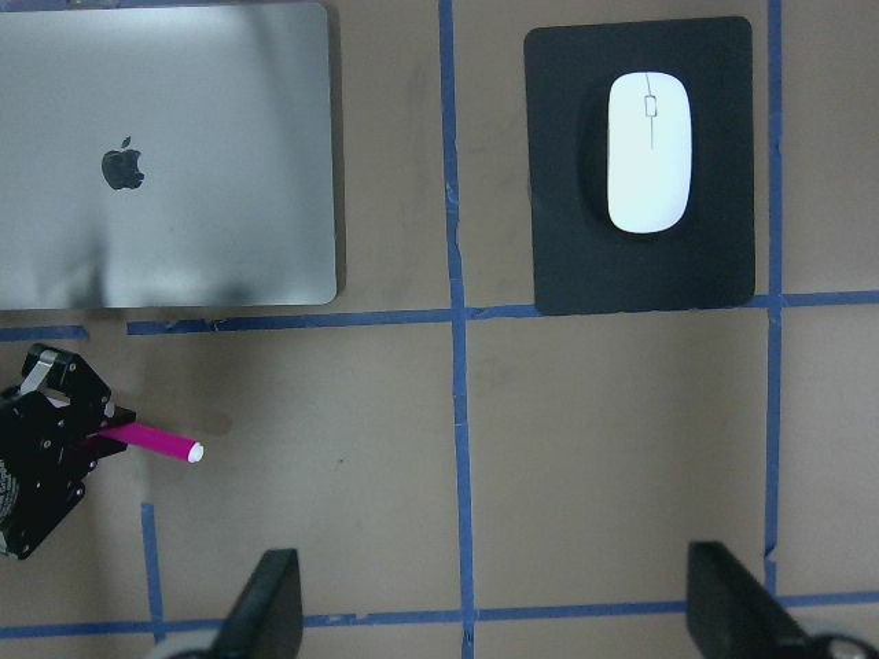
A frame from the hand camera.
is the mouse seen at <648, 102> left of the jaws -> no
In this picture, how far from the camera is the mouse seen at <648, 102>? -> ~443mm
Give the up/down error between the gripper's forward axis and the mouse seen at <648, 102>, measured in the wrist camera view. -> up 183mm
